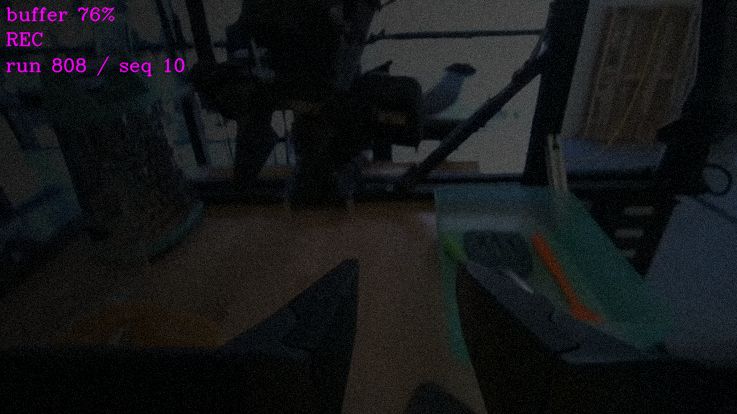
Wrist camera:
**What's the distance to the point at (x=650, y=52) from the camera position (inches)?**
Judging by eye, the point at (x=650, y=52) is 112.0 in from the camera.

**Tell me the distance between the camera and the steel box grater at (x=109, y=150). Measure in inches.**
The camera is separated from the steel box grater at (x=109, y=150) by 17.9 in.

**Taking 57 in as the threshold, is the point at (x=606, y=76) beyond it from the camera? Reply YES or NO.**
YES.

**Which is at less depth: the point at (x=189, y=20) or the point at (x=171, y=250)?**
Comparing the point at (x=189, y=20) with the point at (x=171, y=250), the nearer to the camera is the point at (x=171, y=250).

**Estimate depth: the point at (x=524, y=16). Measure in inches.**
The range from the camera to the point at (x=524, y=16) is 119.0 in.

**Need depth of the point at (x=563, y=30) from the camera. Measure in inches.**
The point at (x=563, y=30) has a depth from the camera of 19.5 in.

